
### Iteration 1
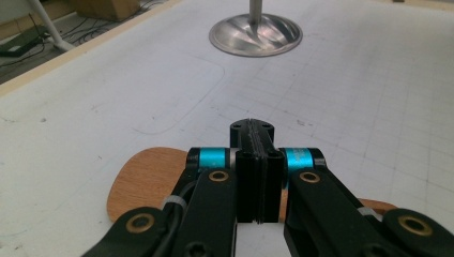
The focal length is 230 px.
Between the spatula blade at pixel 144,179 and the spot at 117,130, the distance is 8.1 centimetres.
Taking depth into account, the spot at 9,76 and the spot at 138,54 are 174.2 centimetres apart.
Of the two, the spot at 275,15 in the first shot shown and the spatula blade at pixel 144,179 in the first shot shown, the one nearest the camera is the spatula blade at pixel 144,179 in the first shot shown.

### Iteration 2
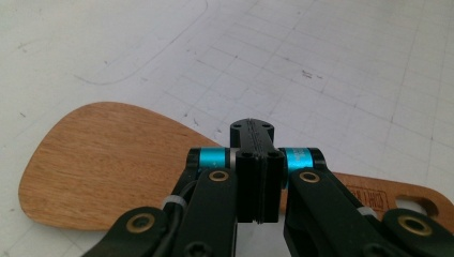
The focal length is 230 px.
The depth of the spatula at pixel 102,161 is 12.9 centimetres.
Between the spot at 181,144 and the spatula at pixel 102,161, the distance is 4.4 centimetres.

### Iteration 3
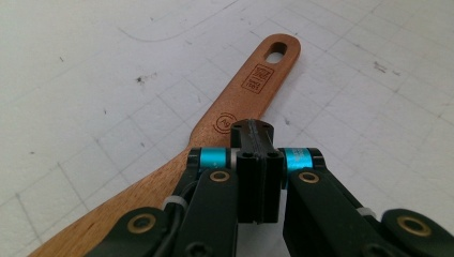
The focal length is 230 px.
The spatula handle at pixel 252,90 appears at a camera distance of 12.1 centimetres.
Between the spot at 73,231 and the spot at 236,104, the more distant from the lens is the spot at 236,104.
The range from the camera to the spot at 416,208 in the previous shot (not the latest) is 11.1 centimetres.
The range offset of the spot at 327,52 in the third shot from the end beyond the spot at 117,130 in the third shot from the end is 8.2 centimetres.
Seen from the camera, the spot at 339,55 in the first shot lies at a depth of 32.2 centimetres.
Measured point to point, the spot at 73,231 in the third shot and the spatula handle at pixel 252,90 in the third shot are 9.6 centimetres apart.
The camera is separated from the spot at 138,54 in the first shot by 35.0 centimetres.
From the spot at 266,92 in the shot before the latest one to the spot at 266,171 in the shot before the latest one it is 10.3 centimetres.
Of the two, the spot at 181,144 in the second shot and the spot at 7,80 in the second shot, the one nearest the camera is the spot at 181,144 in the second shot.
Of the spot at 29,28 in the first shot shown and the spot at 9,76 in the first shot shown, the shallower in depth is the spot at 9,76 in the first shot shown.
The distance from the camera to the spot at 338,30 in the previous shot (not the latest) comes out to 20.7 centimetres.
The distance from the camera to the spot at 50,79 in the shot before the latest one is 17.3 centimetres.
